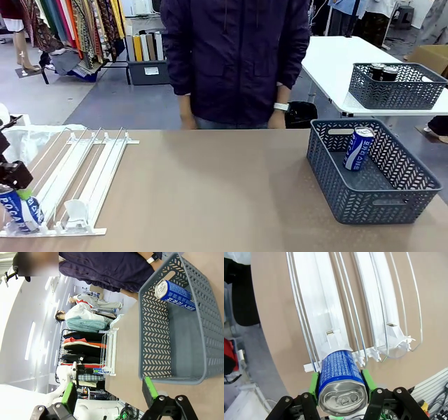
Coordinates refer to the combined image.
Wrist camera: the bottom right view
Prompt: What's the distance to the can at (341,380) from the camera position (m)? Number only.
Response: 0.107

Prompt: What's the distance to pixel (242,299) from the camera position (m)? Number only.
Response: 0.630

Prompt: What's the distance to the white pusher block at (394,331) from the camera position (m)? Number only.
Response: 0.208

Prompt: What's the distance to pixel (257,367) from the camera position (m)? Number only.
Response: 1.132

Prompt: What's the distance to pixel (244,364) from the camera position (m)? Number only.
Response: 1.045

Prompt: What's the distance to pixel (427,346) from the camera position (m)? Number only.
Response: 0.282

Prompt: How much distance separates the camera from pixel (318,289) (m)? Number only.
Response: 0.218

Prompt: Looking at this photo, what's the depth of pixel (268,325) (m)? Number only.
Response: 0.227

